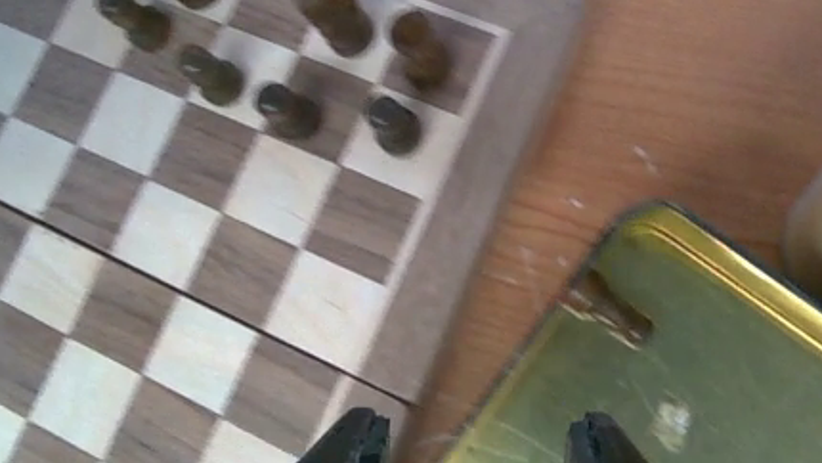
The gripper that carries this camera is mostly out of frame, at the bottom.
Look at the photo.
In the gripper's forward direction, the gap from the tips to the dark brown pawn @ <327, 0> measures 149 millimetres.
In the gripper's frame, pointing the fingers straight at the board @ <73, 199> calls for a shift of 142 millimetres left and 50 millimetres down.
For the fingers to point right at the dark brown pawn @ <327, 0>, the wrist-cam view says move up.
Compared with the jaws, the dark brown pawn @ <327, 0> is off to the left.
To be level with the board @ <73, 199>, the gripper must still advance 154 millimetres.
